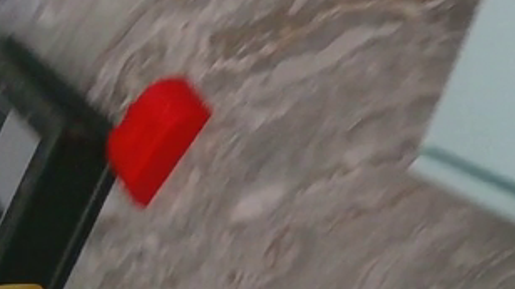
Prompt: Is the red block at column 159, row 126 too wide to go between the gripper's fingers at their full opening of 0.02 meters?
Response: Yes

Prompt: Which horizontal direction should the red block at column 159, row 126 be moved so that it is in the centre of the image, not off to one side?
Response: Right

